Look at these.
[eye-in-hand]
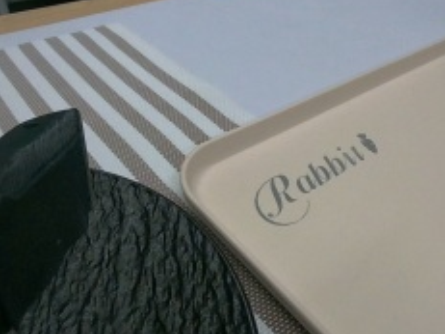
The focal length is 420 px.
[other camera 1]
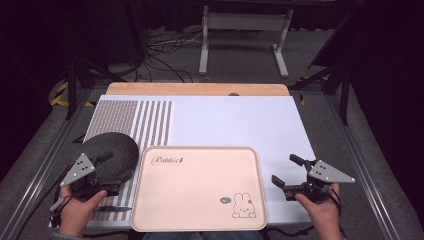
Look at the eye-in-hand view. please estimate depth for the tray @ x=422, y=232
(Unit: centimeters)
The depth is 20.9 cm.
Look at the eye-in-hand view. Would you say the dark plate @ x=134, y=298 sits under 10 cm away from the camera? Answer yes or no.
no
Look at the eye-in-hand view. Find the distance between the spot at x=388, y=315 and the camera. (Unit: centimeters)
Maybe 17.4 cm.
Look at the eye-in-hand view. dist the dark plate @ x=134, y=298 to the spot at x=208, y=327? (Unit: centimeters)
Straight line: 3.3 cm.
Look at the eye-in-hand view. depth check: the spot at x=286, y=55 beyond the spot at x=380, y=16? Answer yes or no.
no
